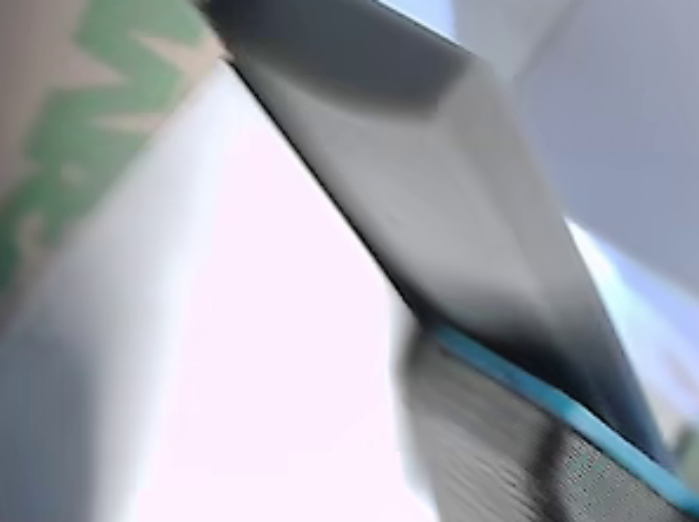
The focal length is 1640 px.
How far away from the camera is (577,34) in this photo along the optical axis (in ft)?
1.121

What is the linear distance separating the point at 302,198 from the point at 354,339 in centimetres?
2.0

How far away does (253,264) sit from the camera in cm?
12.9

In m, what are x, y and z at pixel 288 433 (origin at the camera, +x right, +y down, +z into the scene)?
(-0.005, 0.015, 0.145)

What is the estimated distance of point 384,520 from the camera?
16.7cm

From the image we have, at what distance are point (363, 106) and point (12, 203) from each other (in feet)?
0.084

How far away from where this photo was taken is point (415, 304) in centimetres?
15.1

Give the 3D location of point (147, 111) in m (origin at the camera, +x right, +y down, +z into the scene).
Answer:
(-0.014, -0.010, 0.110)

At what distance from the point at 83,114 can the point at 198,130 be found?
0.013 metres

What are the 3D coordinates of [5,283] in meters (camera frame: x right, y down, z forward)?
(-0.023, 0.001, 0.108)

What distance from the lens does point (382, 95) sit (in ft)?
0.370

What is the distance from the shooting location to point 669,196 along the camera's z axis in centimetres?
32.2

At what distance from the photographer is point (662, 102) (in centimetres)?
33.0

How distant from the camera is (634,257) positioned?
0.320 m

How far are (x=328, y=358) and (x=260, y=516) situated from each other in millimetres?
17

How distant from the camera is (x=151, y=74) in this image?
0.109 m

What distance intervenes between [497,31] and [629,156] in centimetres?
3.7
